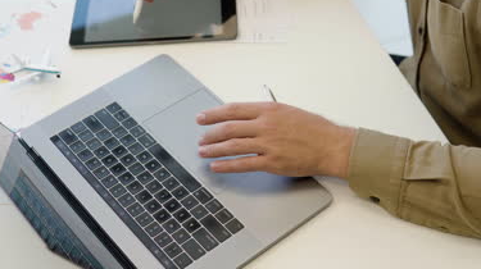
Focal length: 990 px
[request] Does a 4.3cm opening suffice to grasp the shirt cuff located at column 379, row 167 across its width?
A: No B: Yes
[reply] A
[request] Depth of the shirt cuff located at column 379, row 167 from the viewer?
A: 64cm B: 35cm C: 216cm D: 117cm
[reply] D
